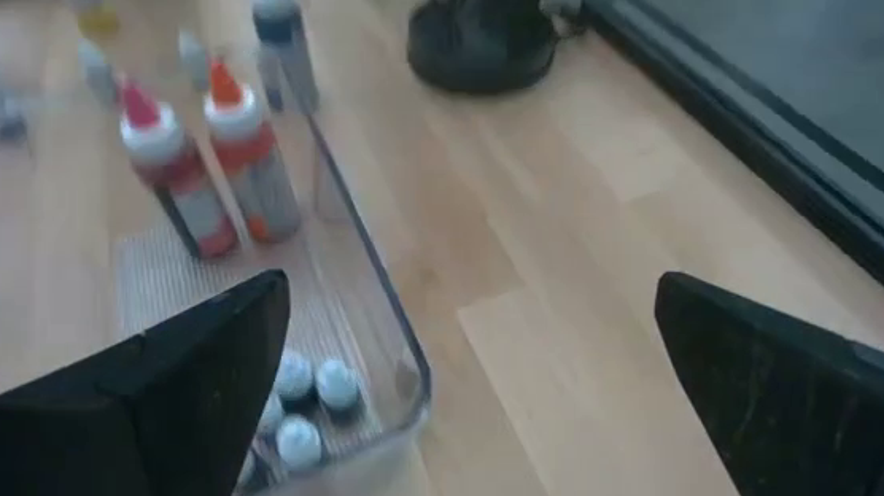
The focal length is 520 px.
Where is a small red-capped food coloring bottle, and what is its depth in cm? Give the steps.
Location: (169, 164)
Edges: (149, 185), (198, 153)
Size in pixels = √((198 - 149)² + (185 - 153)²) = 59 px
True size ≈ 3.0 cm
Distance from the camera = focal length · true size / size in pixels = 520 · 3.0 / 59 = 26.4 cm
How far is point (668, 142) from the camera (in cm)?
38.3
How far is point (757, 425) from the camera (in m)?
0.078
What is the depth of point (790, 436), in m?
0.071
